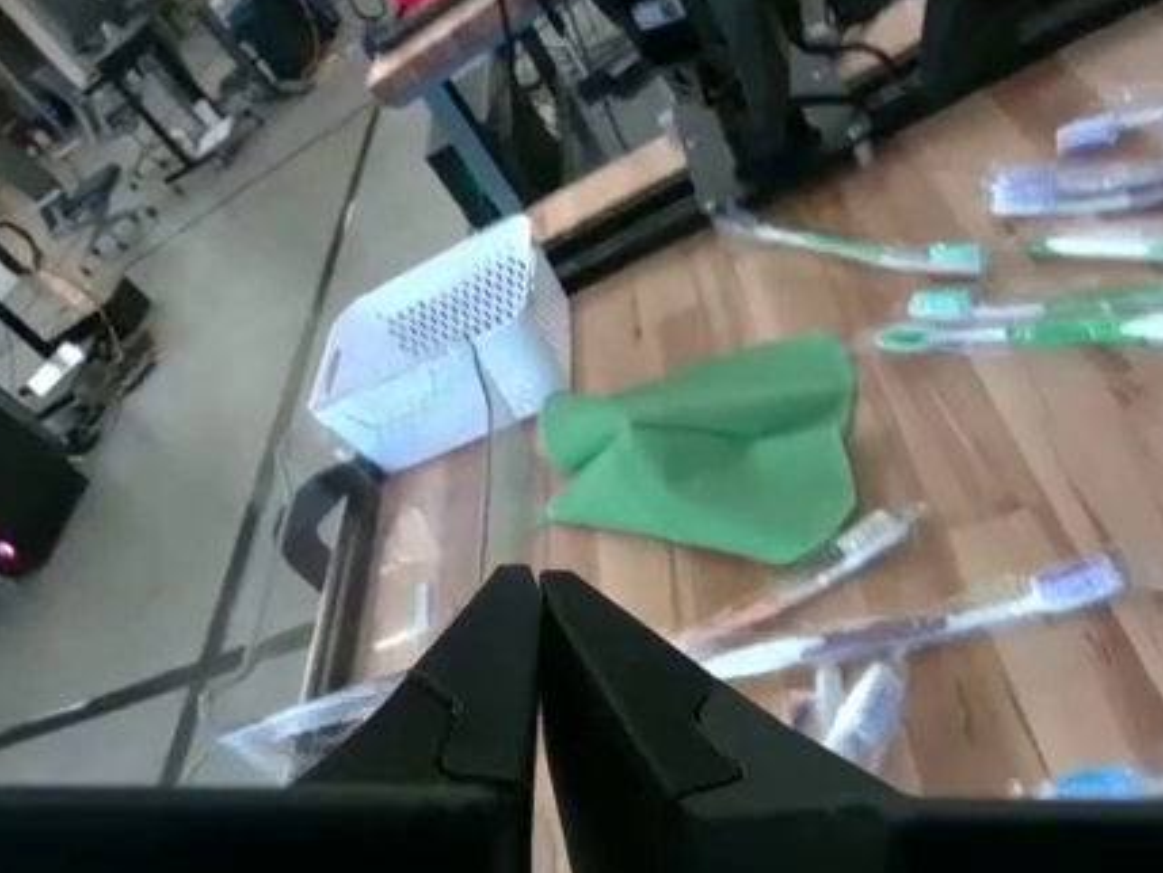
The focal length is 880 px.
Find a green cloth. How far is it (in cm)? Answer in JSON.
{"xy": [706, 454], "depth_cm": 51.2}
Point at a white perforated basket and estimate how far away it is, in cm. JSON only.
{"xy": [478, 302], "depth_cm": 73.1}
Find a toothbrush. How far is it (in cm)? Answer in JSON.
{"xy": [1080, 584], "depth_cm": 36.2}
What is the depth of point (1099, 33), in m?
0.583
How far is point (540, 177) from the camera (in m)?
2.182
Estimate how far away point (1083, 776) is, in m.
0.321
